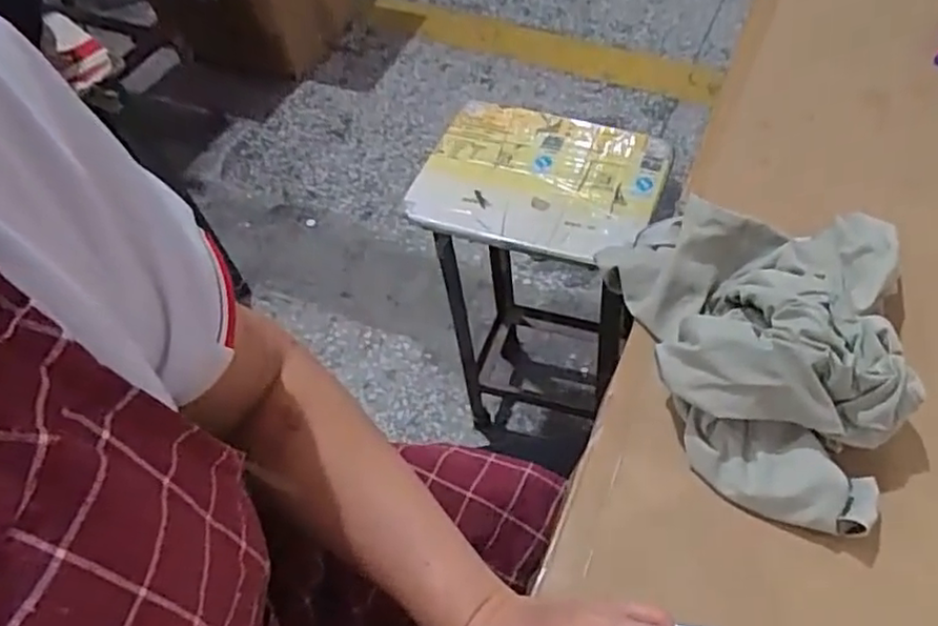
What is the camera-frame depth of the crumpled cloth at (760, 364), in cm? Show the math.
Opposite edges: (849, 213), (849, 535)
Actual span across the view ~ 23.1 cm
Apparent span = 535 - 213 = 322 px
Focal length ~ 680 px
Distance = focal length * actual span / apparent span = 680 * 23.1 / 322 = 48.8 cm
